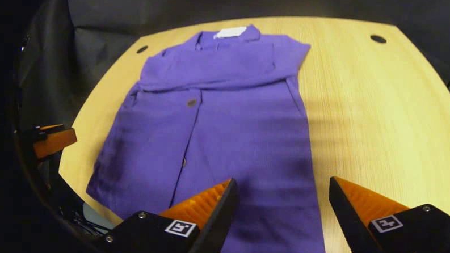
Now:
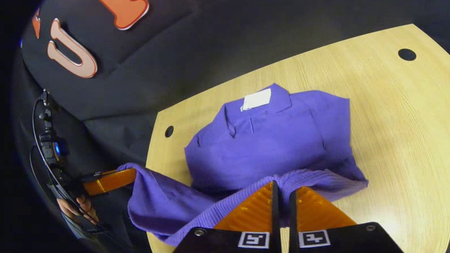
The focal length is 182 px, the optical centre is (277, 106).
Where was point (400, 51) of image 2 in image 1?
[373, 36]
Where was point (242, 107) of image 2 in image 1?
[216, 35]
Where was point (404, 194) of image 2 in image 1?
[343, 129]
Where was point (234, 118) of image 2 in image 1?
[205, 41]
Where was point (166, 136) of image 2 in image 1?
[137, 53]
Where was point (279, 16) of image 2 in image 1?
out of view
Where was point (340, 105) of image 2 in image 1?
[300, 47]
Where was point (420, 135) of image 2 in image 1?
[371, 87]
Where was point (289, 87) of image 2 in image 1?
[263, 34]
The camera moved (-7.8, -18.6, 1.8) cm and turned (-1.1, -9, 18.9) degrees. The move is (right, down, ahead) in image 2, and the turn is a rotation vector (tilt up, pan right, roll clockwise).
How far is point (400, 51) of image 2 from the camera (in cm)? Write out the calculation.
In image 1: (373, 36)
Lens distortion: too large to triangulate
Depth: about 42.9 cm
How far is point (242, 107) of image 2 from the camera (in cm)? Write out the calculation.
In image 1: (216, 35)
Lens distortion: too large to triangulate
Depth: about 49.4 cm
